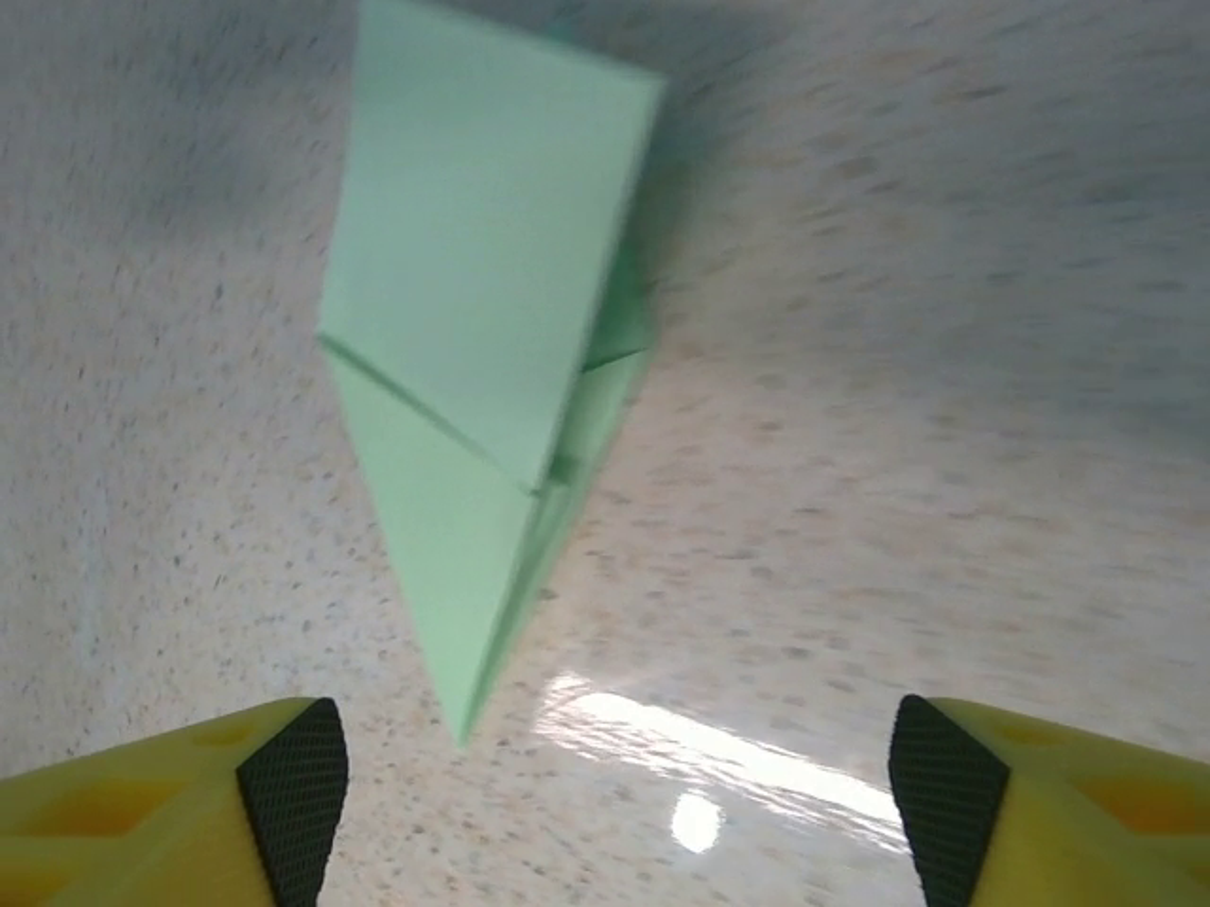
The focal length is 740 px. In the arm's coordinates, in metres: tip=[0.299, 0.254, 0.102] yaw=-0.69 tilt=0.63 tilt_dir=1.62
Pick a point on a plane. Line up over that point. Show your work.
Plane: pixel (484, 320)
Spot straight below the gripper: (793, 600)
Gap right in the image ~ -0.071 m
Gap up in the image ~ 0.071 m
Image right, in the arm's axes = (cos(yaw), sin(yaw)) = (cos(-0.69), sin(-0.69)) = (0.771, -0.637)
Image up, in the arm's axes = (-sin(yaw), cos(yaw)) = (0.637, 0.771)
Move = gap right * image right + gap up * image up = -0.071 * (0.771, -0.637) + 0.071 * (0.637, 0.771) = (-0.010, 0.100) m
Goal = tip + move = (0.299, 0.254) + (-0.010, 0.100) = (0.289, 0.354) m
Distance to move = sqrt((-0.010)**2 + 0.100**2) = 0.100 m
Lined up before the move (within 0.02 m)? 0.100 >= 0.02, so no
